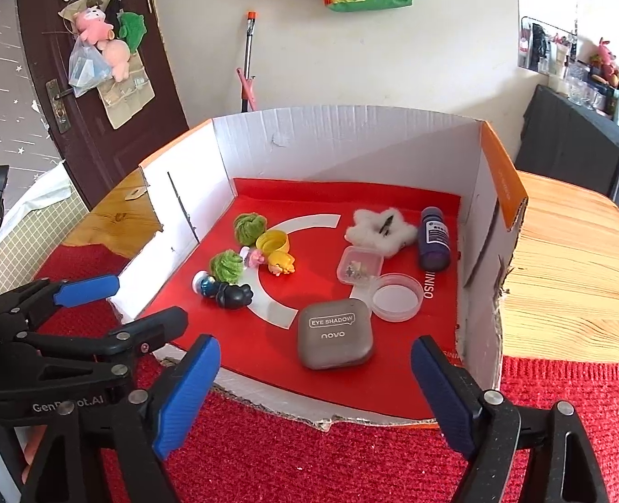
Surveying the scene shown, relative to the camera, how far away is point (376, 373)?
160 mm

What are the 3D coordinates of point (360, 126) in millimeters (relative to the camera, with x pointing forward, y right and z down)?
(238, 46, -114)

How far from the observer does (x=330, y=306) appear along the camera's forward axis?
186mm

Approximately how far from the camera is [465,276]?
0.20m

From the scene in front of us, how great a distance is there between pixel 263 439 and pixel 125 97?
5.000 feet

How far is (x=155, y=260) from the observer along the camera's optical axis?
239mm

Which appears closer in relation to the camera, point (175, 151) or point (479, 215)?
point (479, 215)

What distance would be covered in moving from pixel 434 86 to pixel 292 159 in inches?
41.97

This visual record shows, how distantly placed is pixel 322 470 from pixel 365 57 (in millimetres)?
1303

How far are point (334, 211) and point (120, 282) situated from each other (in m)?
0.22

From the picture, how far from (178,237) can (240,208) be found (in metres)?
0.09

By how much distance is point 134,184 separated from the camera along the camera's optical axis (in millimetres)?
479

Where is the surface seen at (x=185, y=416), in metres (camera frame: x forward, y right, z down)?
(0.069, -0.038, 0.050)

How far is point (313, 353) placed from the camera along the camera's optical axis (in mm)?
163

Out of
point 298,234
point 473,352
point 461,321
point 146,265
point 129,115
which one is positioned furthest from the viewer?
point 129,115

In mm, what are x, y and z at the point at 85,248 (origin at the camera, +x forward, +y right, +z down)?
(342, -355, -10)

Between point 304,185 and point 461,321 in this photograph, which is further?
point 304,185

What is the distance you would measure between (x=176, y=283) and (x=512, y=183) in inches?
10.83

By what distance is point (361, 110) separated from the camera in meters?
0.23

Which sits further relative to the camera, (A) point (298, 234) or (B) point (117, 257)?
(B) point (117, 257)

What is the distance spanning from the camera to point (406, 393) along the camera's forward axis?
145mm

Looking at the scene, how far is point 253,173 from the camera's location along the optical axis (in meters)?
0.31

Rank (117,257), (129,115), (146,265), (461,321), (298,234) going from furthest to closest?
(129,115), (117,257), (298,234), (146,265), (461,321)
